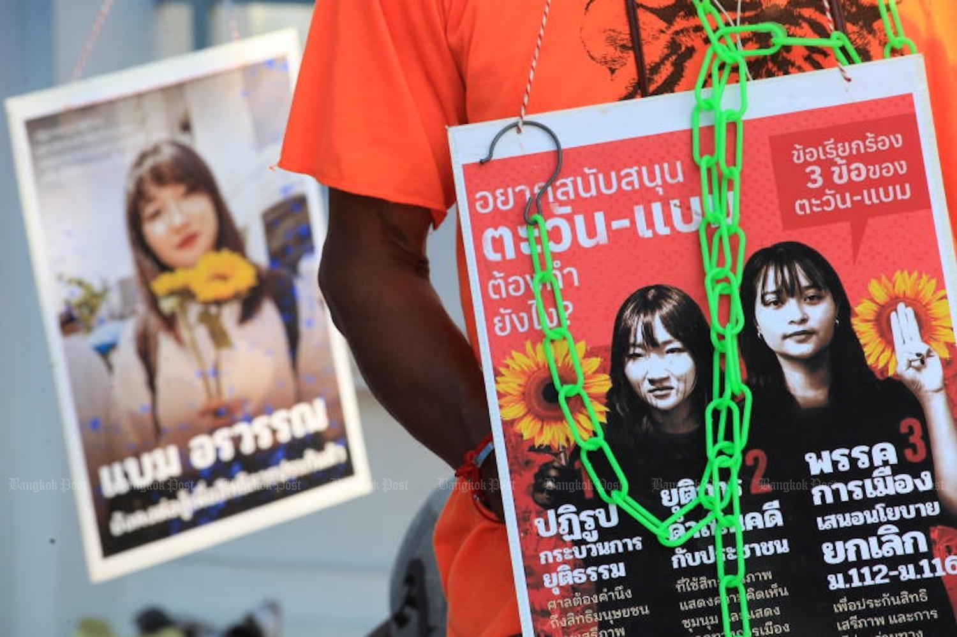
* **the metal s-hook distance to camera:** 1.39 metres
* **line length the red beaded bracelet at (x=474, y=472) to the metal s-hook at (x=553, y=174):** 0.25 metres
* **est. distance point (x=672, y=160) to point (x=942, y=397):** 0.25 metres
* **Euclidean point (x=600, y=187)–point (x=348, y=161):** 0.26 metres
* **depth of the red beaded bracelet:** 1.51 metres
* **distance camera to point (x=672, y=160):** 1.40 metres
